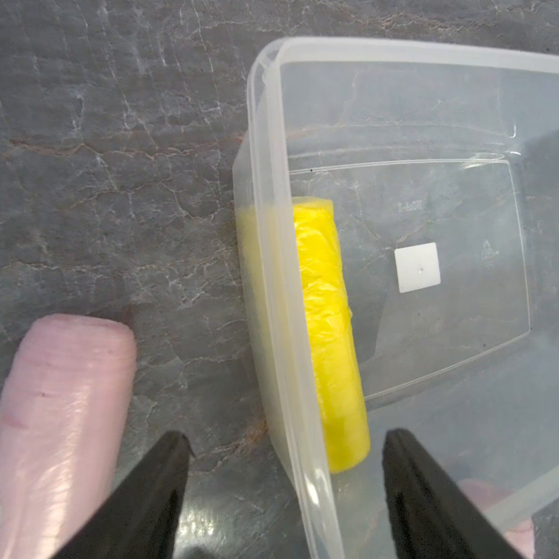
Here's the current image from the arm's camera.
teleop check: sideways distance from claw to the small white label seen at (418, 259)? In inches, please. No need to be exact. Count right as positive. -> 4
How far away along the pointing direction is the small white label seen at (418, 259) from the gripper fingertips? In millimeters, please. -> 159
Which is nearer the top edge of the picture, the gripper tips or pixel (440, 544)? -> the gripper tips
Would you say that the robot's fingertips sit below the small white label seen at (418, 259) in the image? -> yes
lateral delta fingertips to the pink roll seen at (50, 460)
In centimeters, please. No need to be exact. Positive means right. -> -8
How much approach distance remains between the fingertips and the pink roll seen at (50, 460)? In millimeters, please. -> 15
